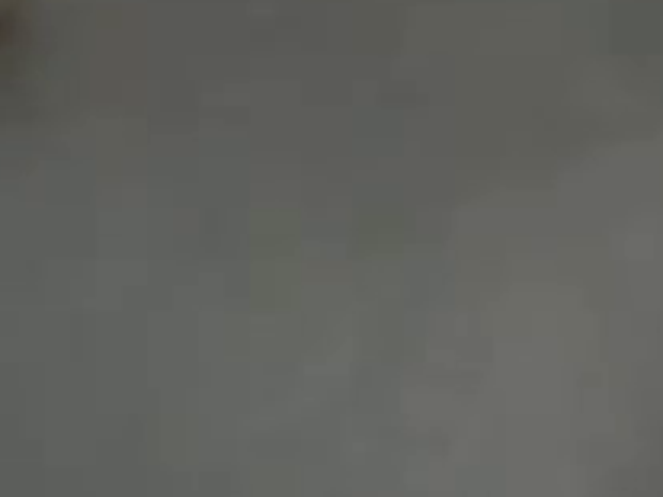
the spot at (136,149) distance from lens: 19.2 centimeters.
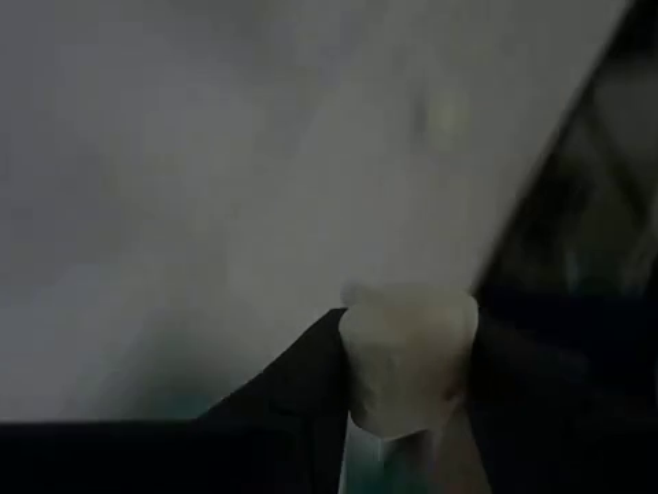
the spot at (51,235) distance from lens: 24.5 centimeters.
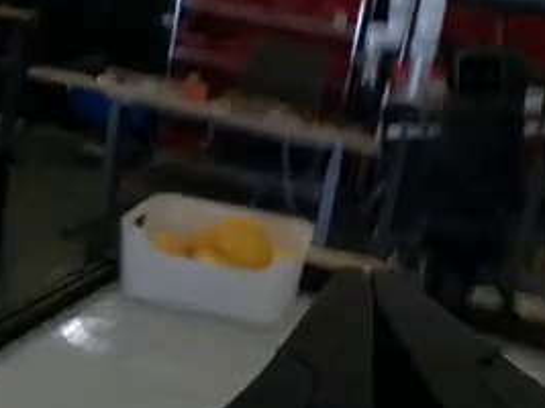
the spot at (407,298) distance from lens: 9.2 centimeters.
